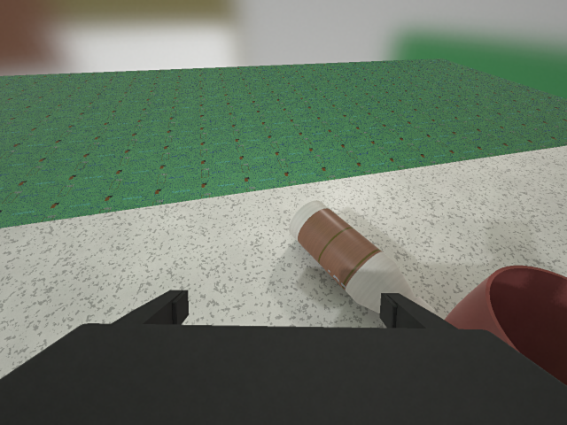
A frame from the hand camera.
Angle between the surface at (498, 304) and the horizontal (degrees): 85
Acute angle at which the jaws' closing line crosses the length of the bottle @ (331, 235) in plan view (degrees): 53
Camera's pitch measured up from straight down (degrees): 45
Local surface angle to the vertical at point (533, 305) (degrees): 3
